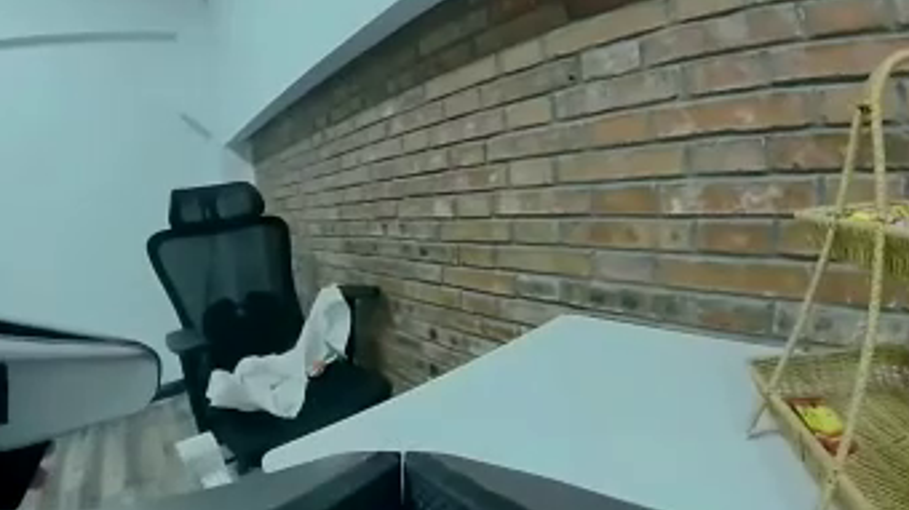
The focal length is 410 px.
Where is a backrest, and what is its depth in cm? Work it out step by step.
Location: (223, 252)
Edge pixels: (160, 279), (290, 260)
Size in the image = sqrt((290 - 160)^2 + (279 - 260)^2) = 131 px
True size: about 45.6 cm
Distance = focal length * true size / size in the image = 410 * 45.6 / 131 = 142.7 cm
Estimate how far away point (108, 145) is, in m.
1.858
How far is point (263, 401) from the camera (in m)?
1.120
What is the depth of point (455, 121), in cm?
90.0
